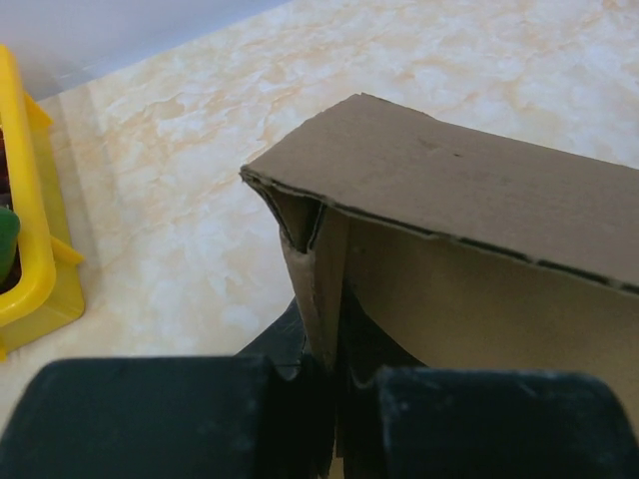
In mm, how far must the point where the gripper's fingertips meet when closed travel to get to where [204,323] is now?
132

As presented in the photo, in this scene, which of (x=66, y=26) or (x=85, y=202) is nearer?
(x=85, y=202)

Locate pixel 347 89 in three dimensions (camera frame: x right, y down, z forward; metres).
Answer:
(0.020, -0.129, 0.333)

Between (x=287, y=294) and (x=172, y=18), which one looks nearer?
(x=287, y=294)

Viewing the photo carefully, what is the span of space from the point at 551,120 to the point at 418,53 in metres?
0.126

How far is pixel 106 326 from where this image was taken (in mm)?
255

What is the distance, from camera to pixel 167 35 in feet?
1.268

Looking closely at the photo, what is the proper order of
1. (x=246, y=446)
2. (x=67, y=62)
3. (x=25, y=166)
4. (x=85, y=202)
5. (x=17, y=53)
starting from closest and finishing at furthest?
(x=246, y=446) < (x=25, y=166) < (x=85, y=202) < (x=17, y=53) < (x=67, y=62)

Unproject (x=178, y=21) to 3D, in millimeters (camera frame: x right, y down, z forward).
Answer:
(-145, -217, 382)

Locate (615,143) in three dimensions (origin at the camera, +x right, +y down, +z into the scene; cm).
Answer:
(21.3, -7.1, 28.2)

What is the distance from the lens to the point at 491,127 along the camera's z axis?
0.300 m

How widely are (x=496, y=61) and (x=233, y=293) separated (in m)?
0.290

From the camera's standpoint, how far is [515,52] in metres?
0.334

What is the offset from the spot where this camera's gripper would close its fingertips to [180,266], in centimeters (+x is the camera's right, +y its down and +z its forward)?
(-10.1, -0.1, 12.1)

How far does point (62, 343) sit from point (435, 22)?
0.402 meters

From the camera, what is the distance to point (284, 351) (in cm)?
8.1

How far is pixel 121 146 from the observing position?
1.074 feet

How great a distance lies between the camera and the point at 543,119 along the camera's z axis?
0.979 ft

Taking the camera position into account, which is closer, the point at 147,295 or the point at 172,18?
the point at 147,295

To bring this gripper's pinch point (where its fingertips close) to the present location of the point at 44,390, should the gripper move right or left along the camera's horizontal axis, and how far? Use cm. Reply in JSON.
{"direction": "left", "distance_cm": 2.5}

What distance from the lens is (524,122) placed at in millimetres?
299

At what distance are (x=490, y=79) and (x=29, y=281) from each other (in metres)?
0.354

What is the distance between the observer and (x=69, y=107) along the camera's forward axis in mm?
356

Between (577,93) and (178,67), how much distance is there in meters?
0.348

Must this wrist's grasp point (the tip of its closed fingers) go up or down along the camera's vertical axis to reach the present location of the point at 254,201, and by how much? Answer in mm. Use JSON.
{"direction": "up", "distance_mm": 48}

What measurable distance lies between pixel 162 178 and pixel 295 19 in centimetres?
21.0

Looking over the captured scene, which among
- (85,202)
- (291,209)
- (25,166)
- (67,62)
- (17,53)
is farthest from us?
(67,62)
